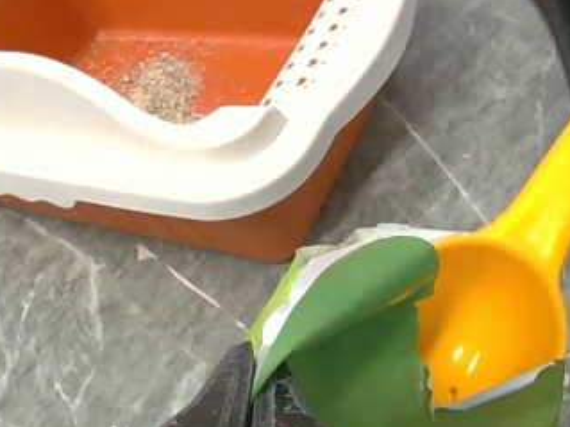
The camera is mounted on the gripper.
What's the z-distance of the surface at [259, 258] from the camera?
0.462 m
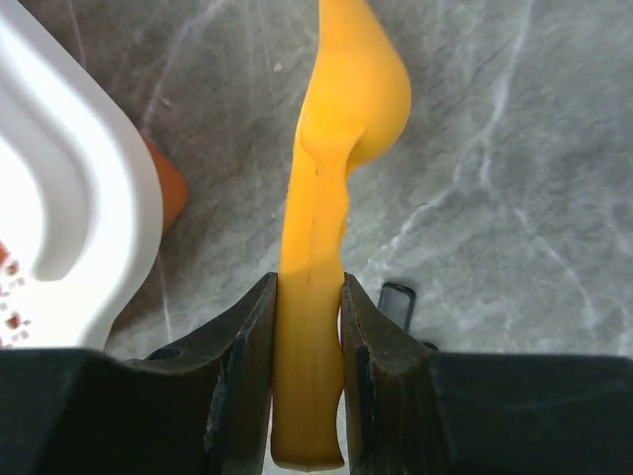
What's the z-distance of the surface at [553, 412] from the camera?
0.031 m
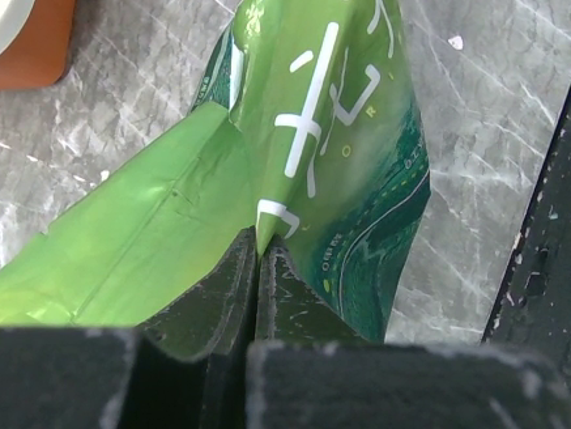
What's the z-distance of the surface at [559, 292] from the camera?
0.287 m
